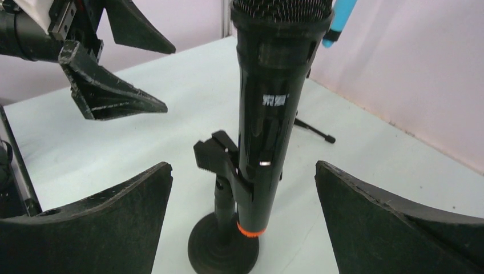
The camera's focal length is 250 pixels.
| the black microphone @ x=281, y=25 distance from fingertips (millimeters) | 81 |
